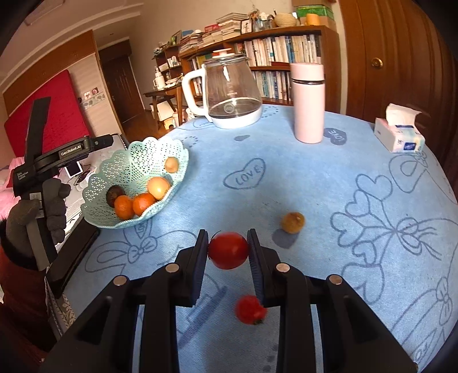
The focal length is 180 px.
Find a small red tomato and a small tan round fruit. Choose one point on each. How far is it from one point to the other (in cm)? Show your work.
Small red tomato: pixel (228, 249), depth ~ 10.4 cm
Small tan round fruit: pixel (293, 222), depth ~ 18.6 cm
Difference in the image plane ~ 7.4 cm
Depth difference = 18.6 - 10.4 = 8.2 cm
Total distance = sqrt(difference in the image plane**2 + depth difference**2) = sqrt(7.4**2 + 8.2**2) = 11.0 cm
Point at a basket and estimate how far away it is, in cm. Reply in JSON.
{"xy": [129, 169], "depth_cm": 33.2}
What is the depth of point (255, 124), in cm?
41.5
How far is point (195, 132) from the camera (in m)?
0.435
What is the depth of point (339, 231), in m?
0.180
